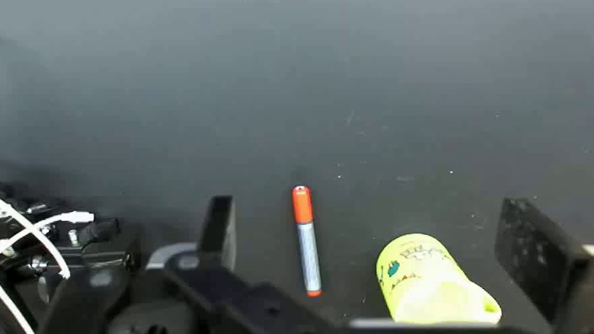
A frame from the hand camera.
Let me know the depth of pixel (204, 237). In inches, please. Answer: 5.1 in
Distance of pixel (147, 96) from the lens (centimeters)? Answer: 49.3 cm
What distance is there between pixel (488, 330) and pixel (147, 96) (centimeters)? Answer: 45.0 cm
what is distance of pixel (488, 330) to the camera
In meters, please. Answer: 0.098 m
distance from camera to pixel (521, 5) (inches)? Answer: 19.2 in
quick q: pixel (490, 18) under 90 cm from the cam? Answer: yes
